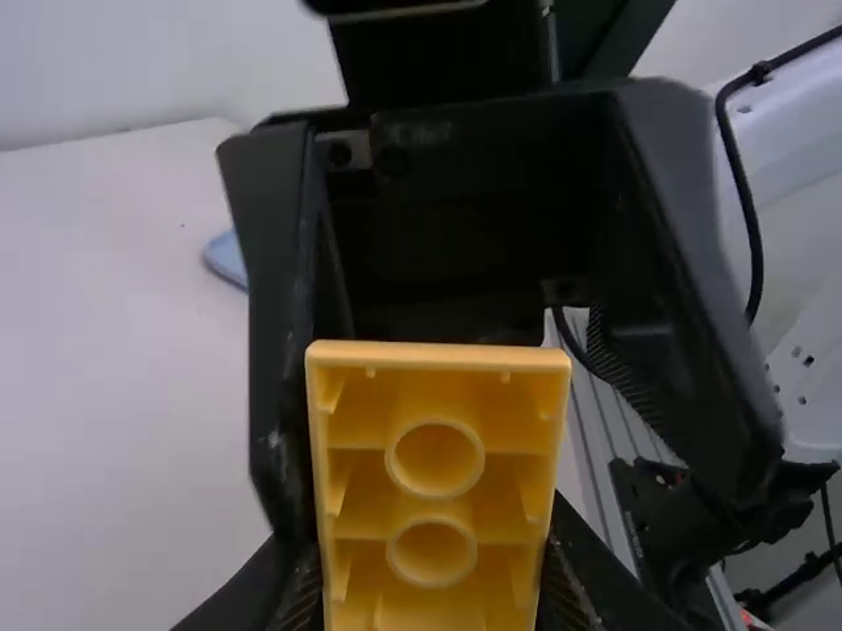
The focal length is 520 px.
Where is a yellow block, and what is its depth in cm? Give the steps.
Position in the image: (437, 437)
Endpoints: (316, 485), (554, 485)
Apparent size = 554 - 316 = 238 px
Physical size ≈ 3.2 cm
Depth = focal length * physical size / apparent size = 520 * 3.2 / 238 = 7.0 cm
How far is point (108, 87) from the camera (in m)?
0.608
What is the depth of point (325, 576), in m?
0.073
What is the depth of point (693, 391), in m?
0.075
